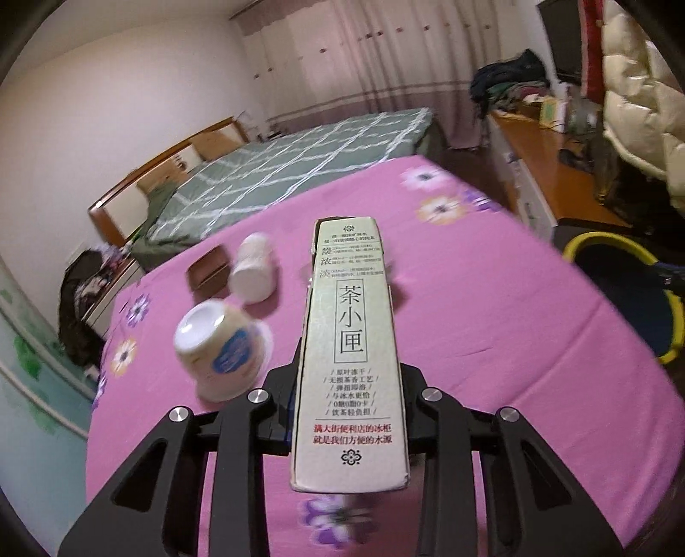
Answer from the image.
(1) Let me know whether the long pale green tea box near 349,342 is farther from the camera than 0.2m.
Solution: no
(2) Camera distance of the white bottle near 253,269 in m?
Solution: 0.251
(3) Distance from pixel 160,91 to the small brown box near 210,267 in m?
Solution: 2.714
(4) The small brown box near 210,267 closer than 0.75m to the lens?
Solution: yes
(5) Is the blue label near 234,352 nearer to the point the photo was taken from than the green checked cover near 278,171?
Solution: yes
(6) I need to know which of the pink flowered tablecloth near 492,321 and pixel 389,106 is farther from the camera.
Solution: pixel 389,106
